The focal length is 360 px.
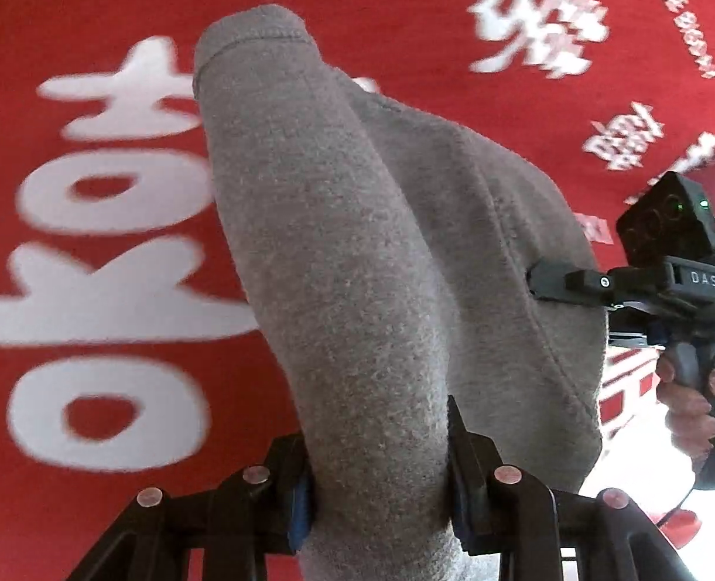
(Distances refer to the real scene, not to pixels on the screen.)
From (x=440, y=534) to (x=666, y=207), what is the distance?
0.23 meters

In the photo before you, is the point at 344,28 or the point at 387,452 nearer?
the point at 387,452

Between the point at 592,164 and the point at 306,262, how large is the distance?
2.113 feet

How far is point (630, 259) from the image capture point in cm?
20.8

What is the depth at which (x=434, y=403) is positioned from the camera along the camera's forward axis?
9.5 centimetres

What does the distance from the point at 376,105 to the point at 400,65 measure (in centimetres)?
18.0

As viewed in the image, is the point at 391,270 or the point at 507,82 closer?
the point at 391,270

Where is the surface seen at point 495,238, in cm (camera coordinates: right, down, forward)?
(6.7, -2.6, 16.8)

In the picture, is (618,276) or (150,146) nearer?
(618,276)

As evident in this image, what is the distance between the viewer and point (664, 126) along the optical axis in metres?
0.45

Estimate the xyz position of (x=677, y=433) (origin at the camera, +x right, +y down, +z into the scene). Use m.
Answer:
(0.193, 0.085, 0.141)

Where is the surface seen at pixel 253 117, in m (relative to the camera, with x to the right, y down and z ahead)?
(-0.034, -0.056, 0.105)

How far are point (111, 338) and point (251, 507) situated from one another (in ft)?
0.50

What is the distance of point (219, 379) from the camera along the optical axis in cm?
18.8

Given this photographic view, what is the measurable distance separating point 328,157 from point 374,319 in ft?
0.17

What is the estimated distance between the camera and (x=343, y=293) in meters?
0.10

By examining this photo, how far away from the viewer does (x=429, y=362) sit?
0.10m

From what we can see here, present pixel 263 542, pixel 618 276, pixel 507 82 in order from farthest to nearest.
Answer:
pixel 507 82
pixel 618 276
pixel 263 542

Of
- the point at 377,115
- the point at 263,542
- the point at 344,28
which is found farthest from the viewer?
the point at 344,28

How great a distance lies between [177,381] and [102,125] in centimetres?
19.9

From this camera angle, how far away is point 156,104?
0.737 ft

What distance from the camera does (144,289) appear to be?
18.1 centimetres

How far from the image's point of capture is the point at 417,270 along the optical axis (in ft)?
0.35
